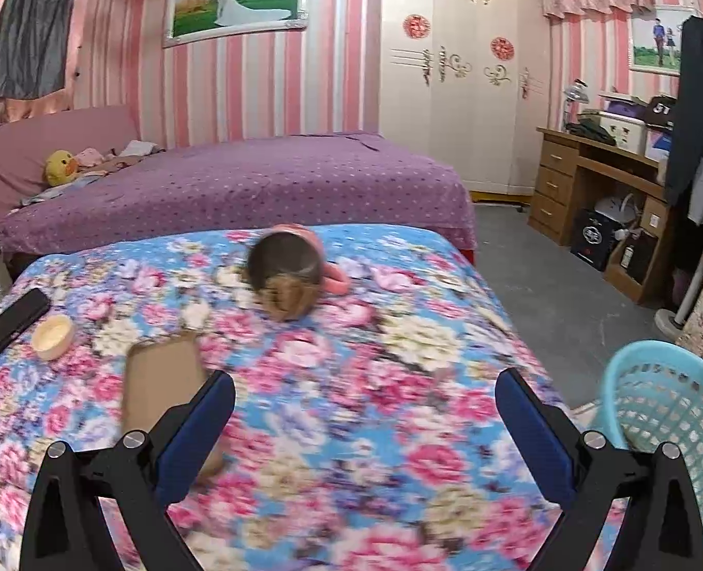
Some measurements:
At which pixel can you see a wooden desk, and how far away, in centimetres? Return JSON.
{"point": [596, 188], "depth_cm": 157.0}
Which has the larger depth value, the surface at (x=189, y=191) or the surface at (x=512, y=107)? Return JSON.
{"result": "surface at (x=512, y=107)"}
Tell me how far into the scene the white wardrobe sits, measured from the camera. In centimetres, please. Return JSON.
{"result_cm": 198.1}
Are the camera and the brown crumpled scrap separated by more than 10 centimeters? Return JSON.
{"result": true}
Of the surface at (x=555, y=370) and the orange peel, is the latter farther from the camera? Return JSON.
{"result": null}
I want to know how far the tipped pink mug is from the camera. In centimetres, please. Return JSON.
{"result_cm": 30.8}
